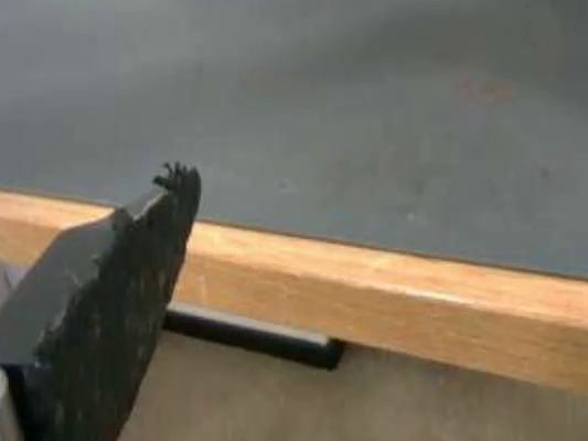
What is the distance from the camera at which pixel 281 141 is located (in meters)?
0.316

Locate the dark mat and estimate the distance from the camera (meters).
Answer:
(348, 78), 0.360 meters

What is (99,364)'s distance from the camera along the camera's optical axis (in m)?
0.095

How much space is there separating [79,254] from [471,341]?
167 millimetres

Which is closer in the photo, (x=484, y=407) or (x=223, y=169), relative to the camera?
(x=223, y=169)

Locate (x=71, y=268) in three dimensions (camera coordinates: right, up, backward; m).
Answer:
(-0.037, -0.006, -0.098)

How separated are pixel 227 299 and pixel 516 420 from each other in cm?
96.6

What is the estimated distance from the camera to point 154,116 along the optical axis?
368mm

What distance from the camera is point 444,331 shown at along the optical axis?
0.225 m

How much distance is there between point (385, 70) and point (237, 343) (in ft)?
3.602

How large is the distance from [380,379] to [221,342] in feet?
1.395

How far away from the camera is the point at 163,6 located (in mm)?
549

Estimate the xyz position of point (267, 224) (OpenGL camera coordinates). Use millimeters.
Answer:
(-12, -1, -266)

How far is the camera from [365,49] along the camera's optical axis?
15.32 inches

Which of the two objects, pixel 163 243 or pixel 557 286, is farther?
pixel 557 286

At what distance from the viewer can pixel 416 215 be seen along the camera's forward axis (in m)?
0.249

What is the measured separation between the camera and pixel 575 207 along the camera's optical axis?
22.9 cm

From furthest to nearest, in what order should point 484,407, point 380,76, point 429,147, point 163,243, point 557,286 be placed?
point 484,407, point 380,76, point 429,147, point 557,286, point 163,243
